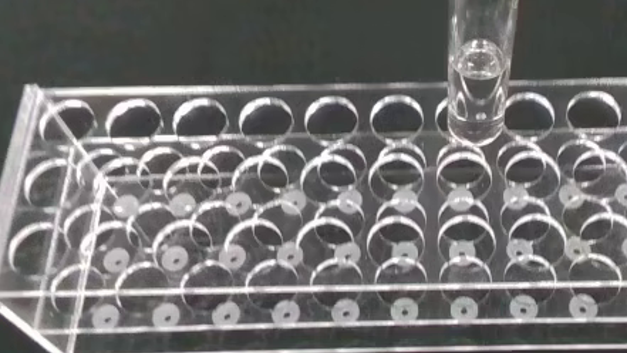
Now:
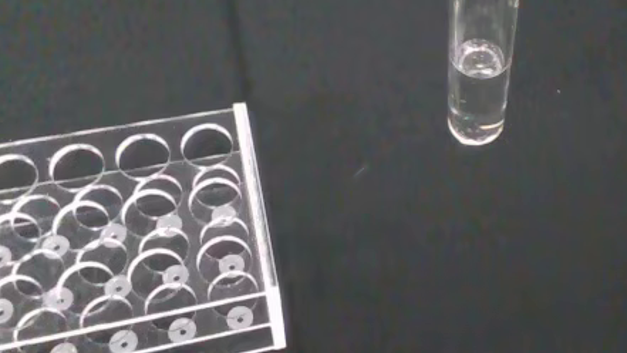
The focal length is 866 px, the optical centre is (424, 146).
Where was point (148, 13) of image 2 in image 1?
out of view
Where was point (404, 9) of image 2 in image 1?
out of view
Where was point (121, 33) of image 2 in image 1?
out of view
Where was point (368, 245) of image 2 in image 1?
out of view
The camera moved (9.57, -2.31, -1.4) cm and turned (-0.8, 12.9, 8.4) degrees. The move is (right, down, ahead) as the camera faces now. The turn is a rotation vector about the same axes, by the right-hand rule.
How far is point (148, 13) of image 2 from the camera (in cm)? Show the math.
Same point in image 1: out of view, so can't triangulate
Depth ≈ 45.6 cm
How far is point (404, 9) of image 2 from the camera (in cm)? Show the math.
Same point in image 1: out of view, so can't triangulate
Depth ≈ 47.7 cm
